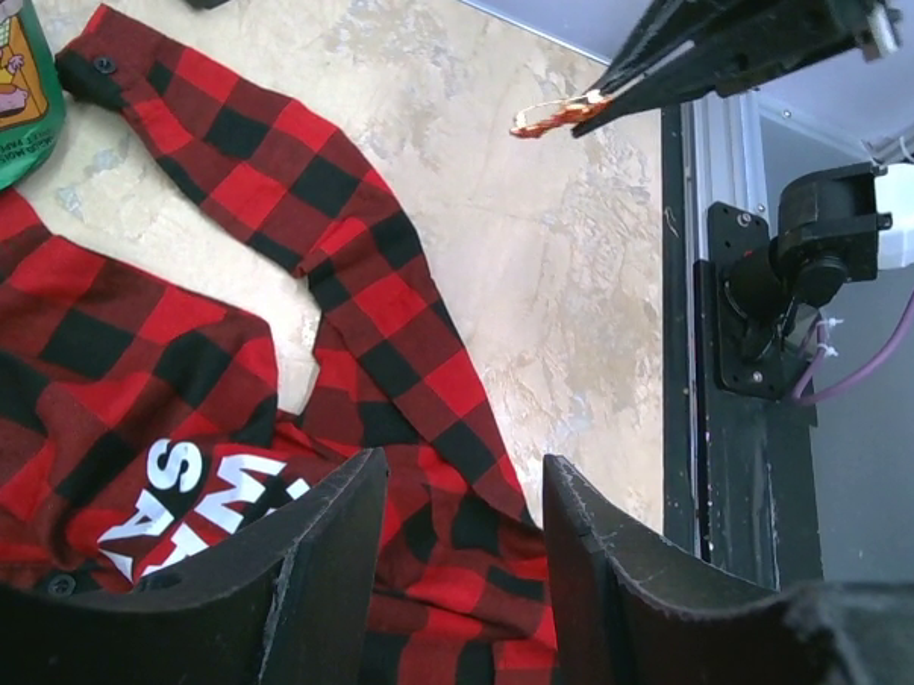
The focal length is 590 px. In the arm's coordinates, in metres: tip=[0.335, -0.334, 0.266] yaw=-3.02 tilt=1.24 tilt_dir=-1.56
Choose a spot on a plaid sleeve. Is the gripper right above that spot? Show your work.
Plaid sleeve: at (460, 647)
Where the gripper would land: (352, 549)
Error right in the picture ≈ 0.063 m
Error up in the picture ≈ -0.055 m
Picture right, in the arm's axes = (cos(yaw), sin(yaw)) = (cos(-3.02), sin(-3.02)) = (-0.993, -0.121)
Picture up, in the arm's axes = (-sin(yaw), cos(yaw)) = (0.121, -0.993)
Move = error right × picture right + error up × picture up = 0.063 × (-0.993, -0.121) + (-0.055) × (0.121, -0.993) = (-0.069, 0.047) m
Goal = tip + move = (0.335, -0.334) + (-0.069, 0.047) = (0.266, -0.287) m
Distance to move = √((-0.069)² + 0.047²) = 0.083 m
Lined up (within 0.02 m)? 0.083 ≥ 0.02, so no
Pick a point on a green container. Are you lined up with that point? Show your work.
Green container: at (32, 97)
Where the gripper would land: (352, 549)
Error right in the picture ≈ -0.209 m
Error up in the picture ≈ 0.236 m
Picture right, in the arm's axes = (cos(yaw), sin(yaw)) = (cos(-3.02), sin(-3.02)) = (-0.993, -0.121)
Picture up, in the arm's axes = (-sin(yaw), cos(yaw)) = (0.121, -0.993)
Move = error right × picture right + error up × picture up = -0.209 × (-0.993, -0.121) + 0.236 × (0.121, -0.993) = (0.236, -0.209) m
Goal = tip + move = (0.335, -0.334) + (0.236, -0.209) = (0.571, -0.543) m
Distance to move = √(0.236² + (-0.209)²) = 0.315 m
Lined up (within 0.02 m)? 0.315 ≥ 0.02, so no
